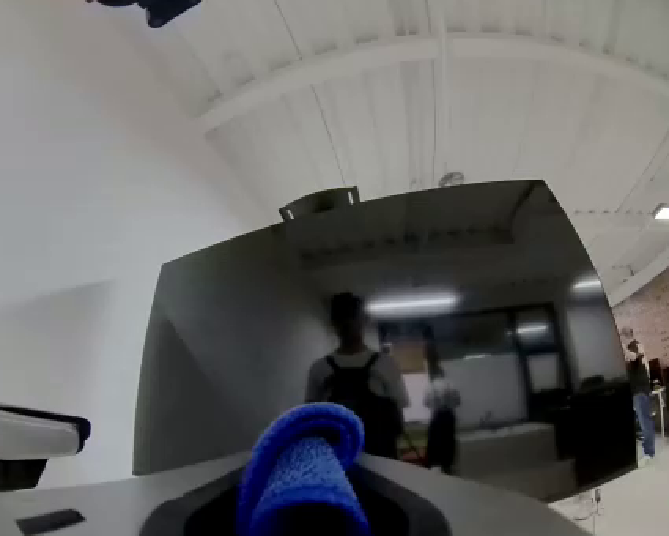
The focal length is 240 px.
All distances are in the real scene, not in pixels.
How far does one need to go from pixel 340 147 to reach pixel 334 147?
44 millimetres

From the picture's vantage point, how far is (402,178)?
6.233 ft

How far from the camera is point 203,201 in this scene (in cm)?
124.0

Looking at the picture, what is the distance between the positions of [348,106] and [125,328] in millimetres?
1673

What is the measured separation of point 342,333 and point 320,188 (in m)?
1.74

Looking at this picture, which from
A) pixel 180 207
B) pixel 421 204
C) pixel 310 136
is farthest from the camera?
pixel 310 136

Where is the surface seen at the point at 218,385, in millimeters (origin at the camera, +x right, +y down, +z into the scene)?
(-228, 224, 391)

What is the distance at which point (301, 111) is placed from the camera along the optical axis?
144.2 centimetres

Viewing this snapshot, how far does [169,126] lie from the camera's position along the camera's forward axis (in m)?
1.04

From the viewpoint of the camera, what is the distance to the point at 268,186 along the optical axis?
1.90 metres

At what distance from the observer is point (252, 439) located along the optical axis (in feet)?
1.06

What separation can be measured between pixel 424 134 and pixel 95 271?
195.2 centimetres

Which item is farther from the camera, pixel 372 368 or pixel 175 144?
pixel 175 144

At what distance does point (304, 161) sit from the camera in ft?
5.74

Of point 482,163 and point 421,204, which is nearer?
point 421,204

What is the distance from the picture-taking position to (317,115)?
4.844ft

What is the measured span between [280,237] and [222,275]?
6.71 inches

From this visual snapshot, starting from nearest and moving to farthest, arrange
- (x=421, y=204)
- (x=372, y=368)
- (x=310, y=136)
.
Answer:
(x=372, y=368) < (x=421, y=204) < (x=310, y=136)

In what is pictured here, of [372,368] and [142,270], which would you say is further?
[142,270]

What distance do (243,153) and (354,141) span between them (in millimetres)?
787

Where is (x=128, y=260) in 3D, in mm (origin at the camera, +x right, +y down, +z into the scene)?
(-751, -62, 701)

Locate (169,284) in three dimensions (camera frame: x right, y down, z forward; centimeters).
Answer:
(-47.3, 3.0, 59.1)

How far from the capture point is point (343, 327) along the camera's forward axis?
40.7cm
